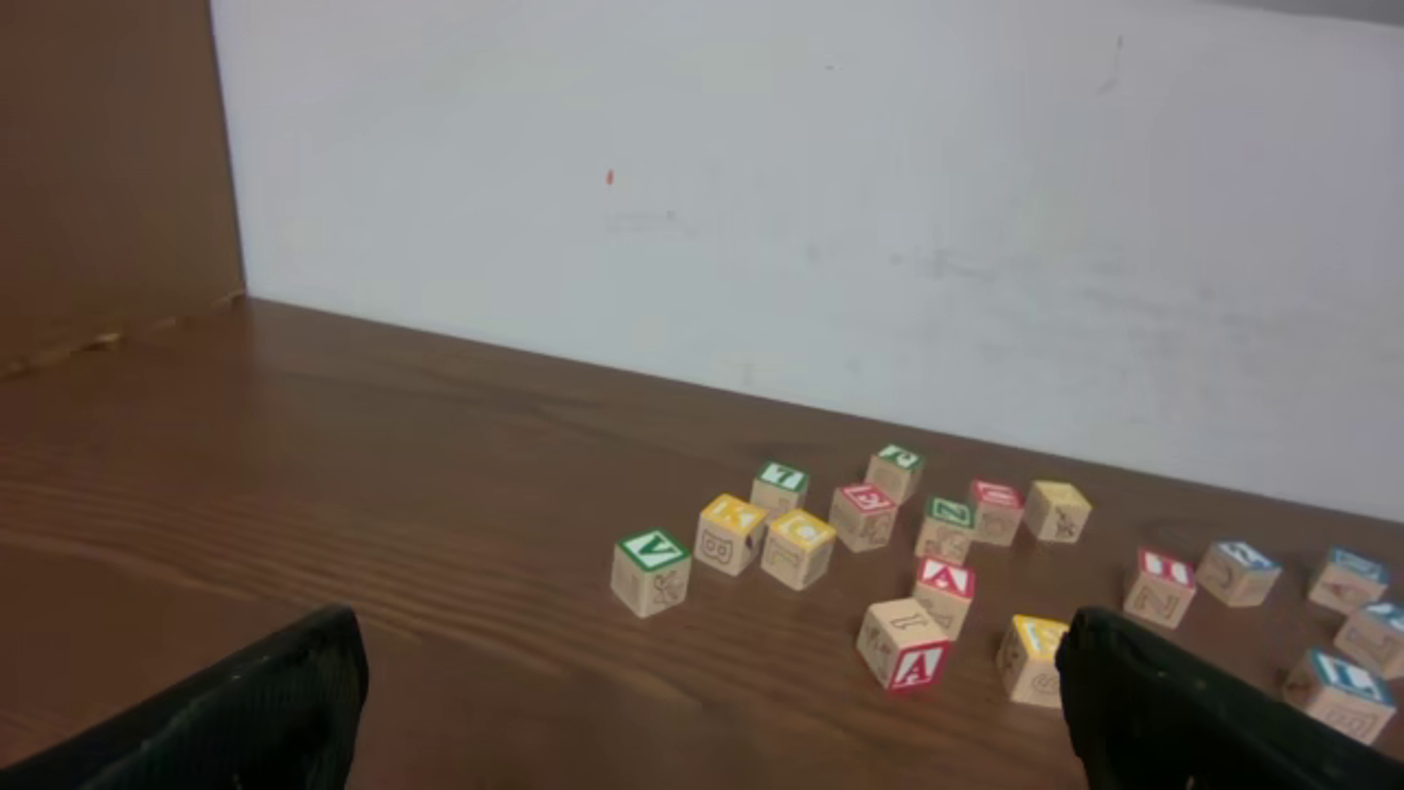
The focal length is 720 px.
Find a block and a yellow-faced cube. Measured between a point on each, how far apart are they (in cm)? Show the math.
Block: at (650, 571), depth ~ 35.8 cm
Yellow-faced cube: at (1032, 644), depth ~ 34.7 cm
Difference across the image ~ 19.0 cm
Depth difference = 35.8 - 34.7 = 1.1 cm
Distance = sqrt(difference across the image**2 + depth difference**2) = sqrt(19.0**2 + 1.1**2) = 19.0 cm
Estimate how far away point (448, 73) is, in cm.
58.0
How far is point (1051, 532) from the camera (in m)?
0.487
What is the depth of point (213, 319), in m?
0.629
